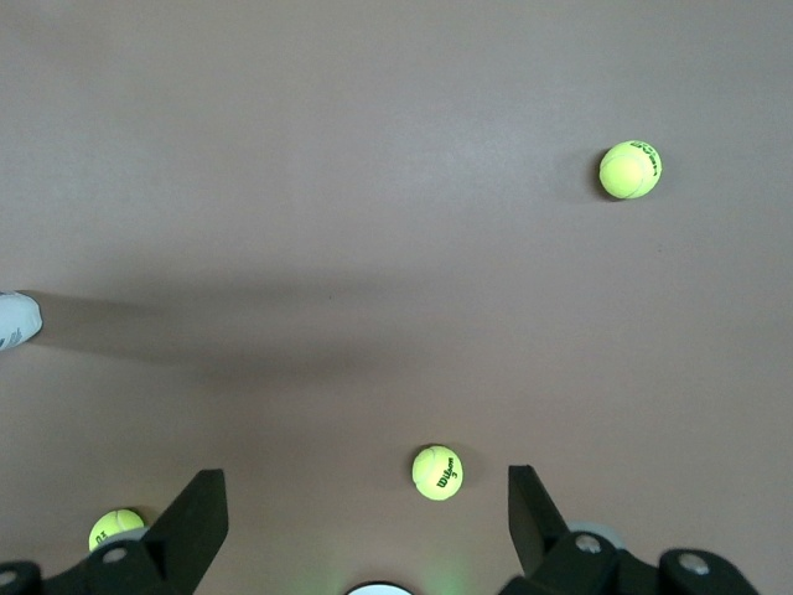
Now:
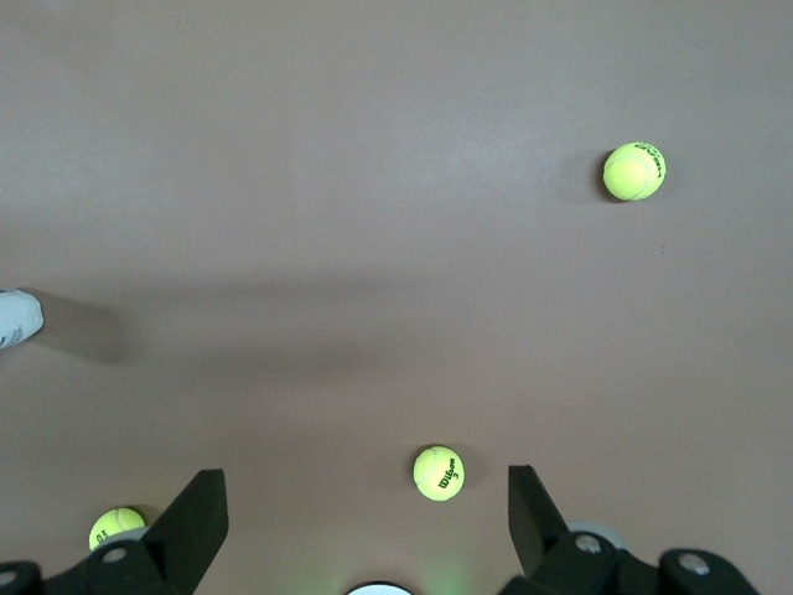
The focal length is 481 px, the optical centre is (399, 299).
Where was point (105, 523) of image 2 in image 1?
[105, 524]
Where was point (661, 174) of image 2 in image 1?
[656, 172]
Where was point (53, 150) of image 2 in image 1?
[51, 152]
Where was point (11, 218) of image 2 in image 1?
[10, 221]
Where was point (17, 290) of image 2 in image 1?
[16, 293]
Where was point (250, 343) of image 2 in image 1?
[249, 344]
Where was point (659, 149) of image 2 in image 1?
[655, 147]
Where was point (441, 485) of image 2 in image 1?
[440, 484]
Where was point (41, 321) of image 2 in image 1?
[40, 323]
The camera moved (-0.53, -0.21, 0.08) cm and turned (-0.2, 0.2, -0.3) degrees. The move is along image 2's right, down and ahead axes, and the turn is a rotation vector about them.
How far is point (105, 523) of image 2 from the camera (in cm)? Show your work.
Same point in image 1: (105, 524)
Lens distortion: small
Without the rotation = (105, 524) rotated by (0.2, -0.2, 0.3) degrees = (102, 521)
Shift in x = 102 - 105 = -3 px, too small to triangulate
Depth ≈ 66.0 cm
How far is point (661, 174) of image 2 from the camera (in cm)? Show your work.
Same point in image 1: (656, 172)
Lens distortion: small
Without the rotation = (656, 172) rotated by (0.2, -0.2, 0.3) degrees = (655, 172)
Shift in x = 655 - 661 = -6 px, too small to triangulate
Depth ≈ 54.6 cm
